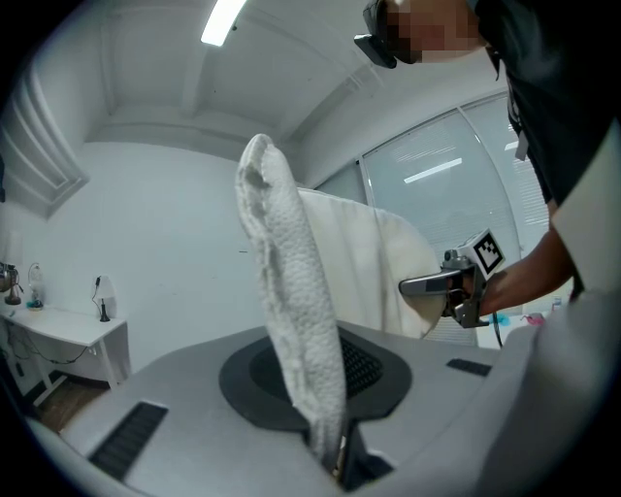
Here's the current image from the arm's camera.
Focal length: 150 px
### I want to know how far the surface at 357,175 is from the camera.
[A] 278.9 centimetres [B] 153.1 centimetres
B

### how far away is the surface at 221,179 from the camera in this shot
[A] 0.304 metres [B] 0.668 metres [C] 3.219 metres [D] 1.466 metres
D

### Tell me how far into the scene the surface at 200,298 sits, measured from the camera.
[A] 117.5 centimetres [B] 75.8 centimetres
A

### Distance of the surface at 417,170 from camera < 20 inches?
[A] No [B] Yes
A

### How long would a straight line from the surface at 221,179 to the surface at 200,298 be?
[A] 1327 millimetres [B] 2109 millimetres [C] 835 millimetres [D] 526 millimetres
A

